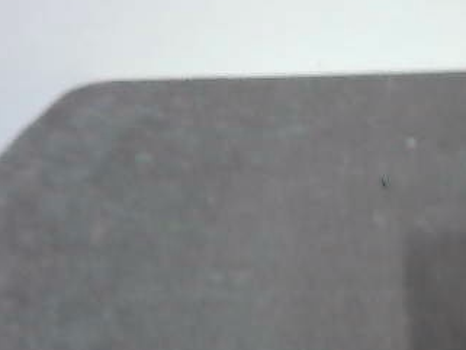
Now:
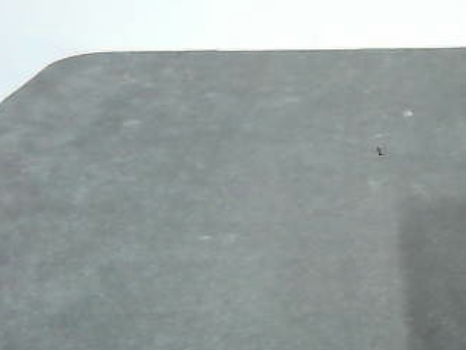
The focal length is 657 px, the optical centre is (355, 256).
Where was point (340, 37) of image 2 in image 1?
[344, 63]
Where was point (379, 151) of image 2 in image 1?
[384, 184]
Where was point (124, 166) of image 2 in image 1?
[137, 202]
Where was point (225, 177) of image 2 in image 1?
[235, 213]
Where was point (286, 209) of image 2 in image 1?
[294, 246]
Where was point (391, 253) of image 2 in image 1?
[395, 291]
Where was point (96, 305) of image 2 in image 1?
[115, 348]
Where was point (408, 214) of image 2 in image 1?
[412, 249]
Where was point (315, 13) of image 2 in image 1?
[320, 41]
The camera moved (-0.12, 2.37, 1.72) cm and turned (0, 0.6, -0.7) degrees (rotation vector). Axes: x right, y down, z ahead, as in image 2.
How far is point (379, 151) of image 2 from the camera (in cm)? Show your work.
Match in image 1: (384, 184)
Lens distortion: small
Without the rotation = (384, 184) rotated by (0, -0.6, 0.7) degrees = (378, 184)
Parallax in y = 184 - 151 = 33 px
Pixels from centre = 184 - 256 = -72 px
Depth = (focal length * move down - pixels from centre * move ahead) / parallax = (657 * 2.37 - (-72) * 1.72) / 33 = (1557.09 - (-123.84)) / 33 = 1680.93 / 33 = 50.9 cm
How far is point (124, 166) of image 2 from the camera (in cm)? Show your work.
Match in image 1: (137, 202)
Lens distortion: small
Without the rotation = (137, 202) rotated by (0, -0.6, 0.7) degrees = (130, 199)
Parallax in y = 199 - 166 = 33 px
Pixels from centre = 199 - 256 = -57 px
Depth = (focal length * move down - pixels from centre * move ahead) / parallax = (657 * 2.37 - (-57) * 1.72) / 33 = (1557.09 - (-98.04)) / 33 = 1655.13 / 33 = 50.2 cm
